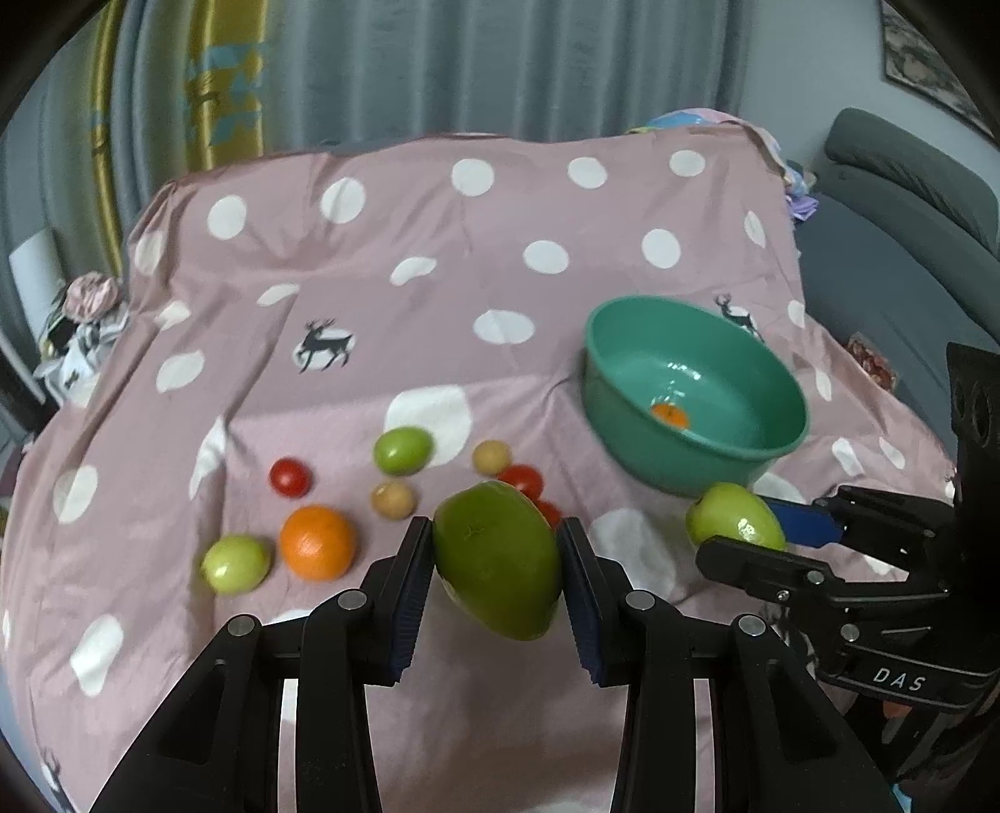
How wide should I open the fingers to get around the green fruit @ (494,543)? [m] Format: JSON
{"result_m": 0.033}
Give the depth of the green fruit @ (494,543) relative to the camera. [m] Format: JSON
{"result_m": 0.099}
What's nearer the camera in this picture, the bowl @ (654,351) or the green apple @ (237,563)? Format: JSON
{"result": "green apple"}
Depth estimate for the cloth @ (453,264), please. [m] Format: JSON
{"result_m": 0.505}
